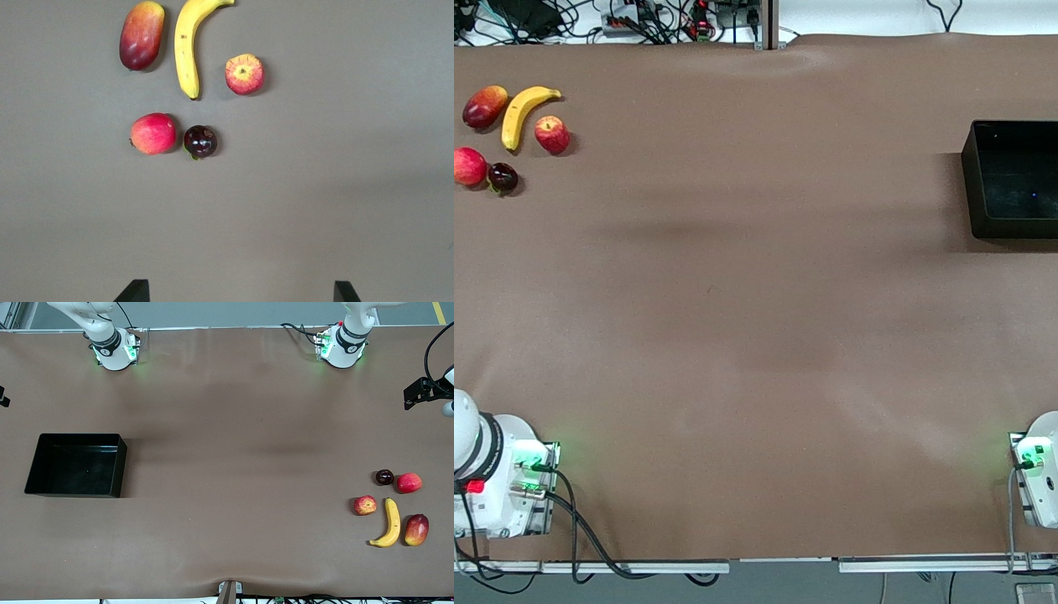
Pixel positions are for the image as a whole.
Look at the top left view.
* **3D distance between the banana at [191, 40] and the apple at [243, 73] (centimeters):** 11.7
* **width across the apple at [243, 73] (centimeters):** 6.7
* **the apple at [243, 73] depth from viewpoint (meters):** 0.523
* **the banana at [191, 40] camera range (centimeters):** 54.7
